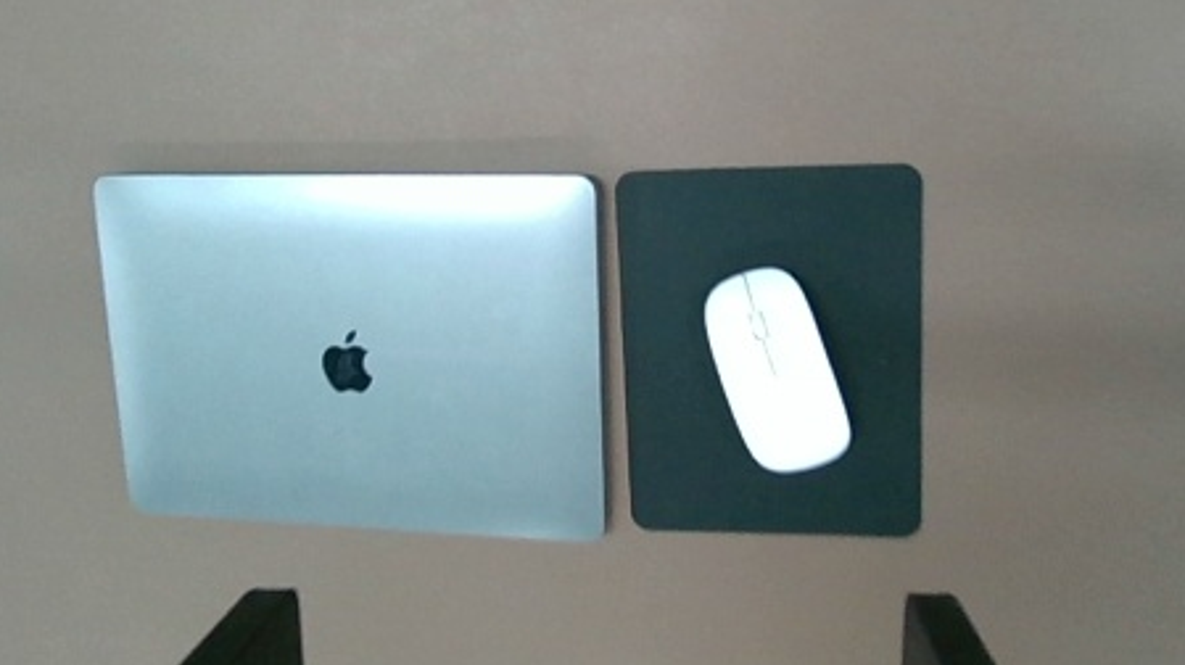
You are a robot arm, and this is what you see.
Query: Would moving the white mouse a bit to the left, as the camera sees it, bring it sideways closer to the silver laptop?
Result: Yes
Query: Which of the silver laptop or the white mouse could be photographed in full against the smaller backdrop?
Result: The white mouse
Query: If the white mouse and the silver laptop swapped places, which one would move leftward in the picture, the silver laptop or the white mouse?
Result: The white mouse
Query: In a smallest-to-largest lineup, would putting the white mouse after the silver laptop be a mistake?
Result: Yes
